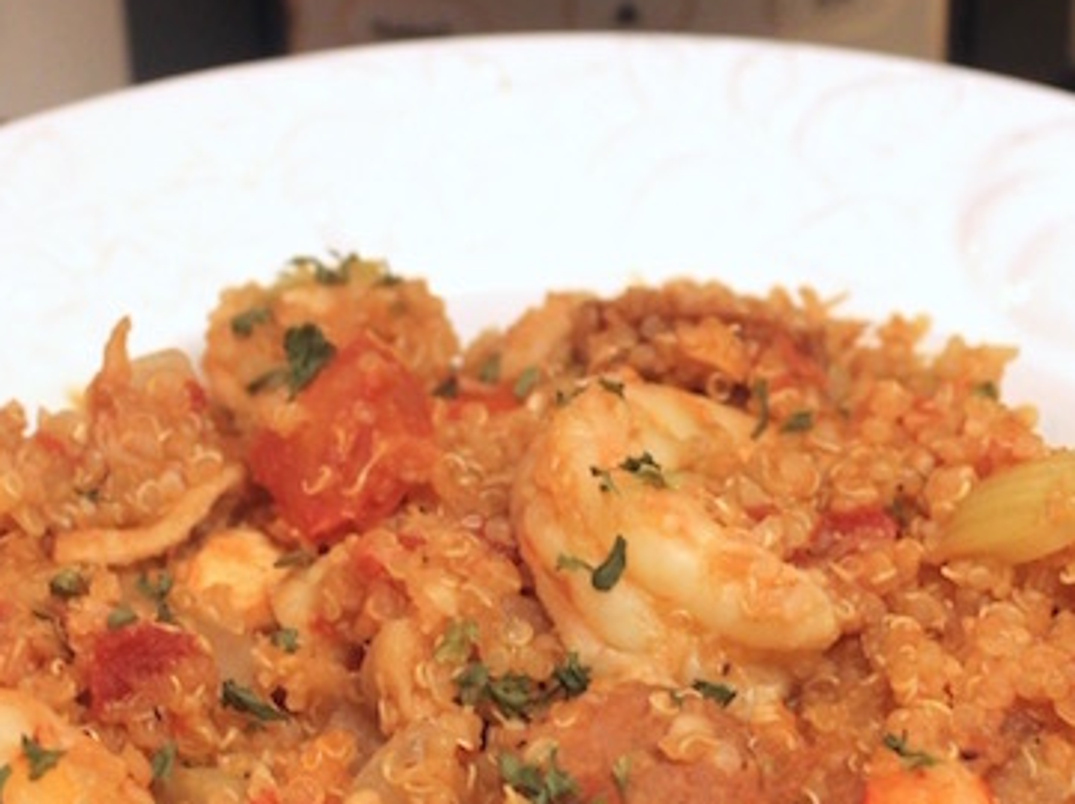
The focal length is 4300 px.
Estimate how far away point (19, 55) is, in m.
0.69
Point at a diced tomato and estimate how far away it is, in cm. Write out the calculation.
Pixel: (346, 445)
Edges: (287, 522), (406, 367)
Apparent span = sqrt((406 - 287)**2 + (522 - 367)**2) = 195 px
Real span ~ 2.5 cm
Depth = focal length * real span / apparent span = 4300 * 2.5 / 195 = 55.1 cm
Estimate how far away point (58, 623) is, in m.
0.52
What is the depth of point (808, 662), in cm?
50.8
